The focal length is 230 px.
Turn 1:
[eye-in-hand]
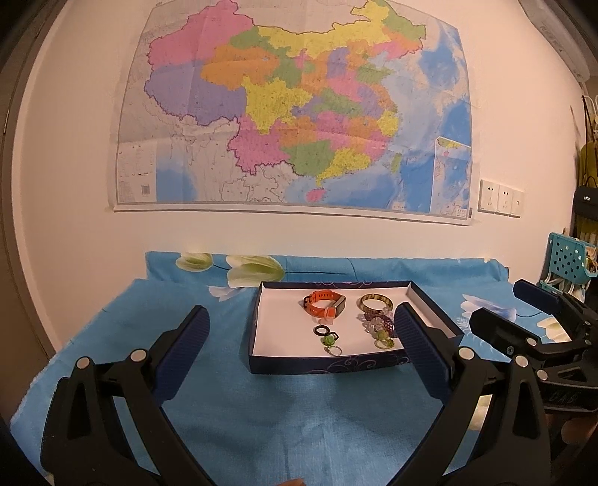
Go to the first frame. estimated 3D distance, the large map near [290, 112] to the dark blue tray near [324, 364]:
43 cm
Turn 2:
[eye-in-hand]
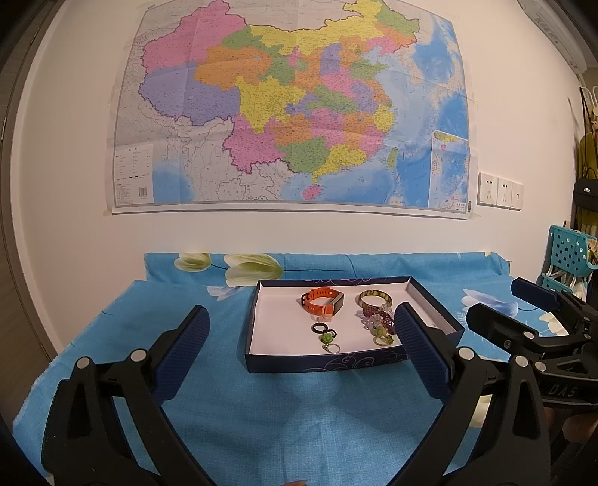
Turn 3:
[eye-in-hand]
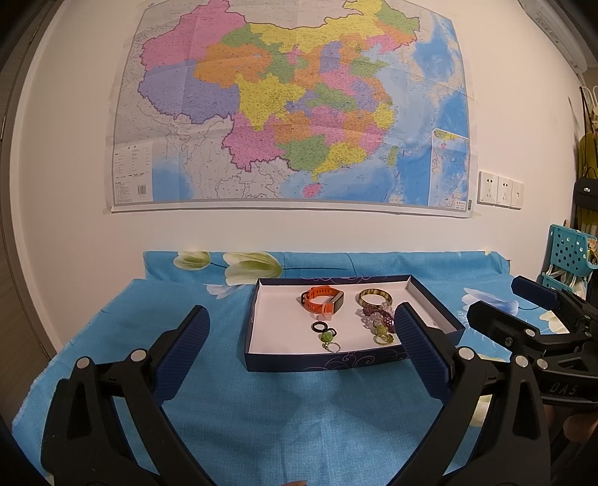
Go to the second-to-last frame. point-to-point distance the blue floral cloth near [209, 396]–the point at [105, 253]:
54 cm
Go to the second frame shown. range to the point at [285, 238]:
48 cm
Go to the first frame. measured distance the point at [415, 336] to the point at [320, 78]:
48 cm
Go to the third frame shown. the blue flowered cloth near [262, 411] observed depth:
18 cm
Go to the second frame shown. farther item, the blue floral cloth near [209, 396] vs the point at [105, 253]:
the point at [105, 253]
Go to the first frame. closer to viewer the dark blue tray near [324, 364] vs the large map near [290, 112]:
the dark blue tray
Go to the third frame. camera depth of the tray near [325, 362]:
23 cm
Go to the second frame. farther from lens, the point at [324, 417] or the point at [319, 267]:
the point at [319, 267]
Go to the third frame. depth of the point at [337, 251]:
50 cm
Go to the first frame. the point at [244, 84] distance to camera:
39 cm
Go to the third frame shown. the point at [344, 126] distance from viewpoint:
42 cm
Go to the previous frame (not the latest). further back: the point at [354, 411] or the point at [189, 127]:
the point at [189, 127]
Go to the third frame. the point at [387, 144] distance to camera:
43 cm
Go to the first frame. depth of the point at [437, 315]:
33 cm
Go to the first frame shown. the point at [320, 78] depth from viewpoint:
39 cm
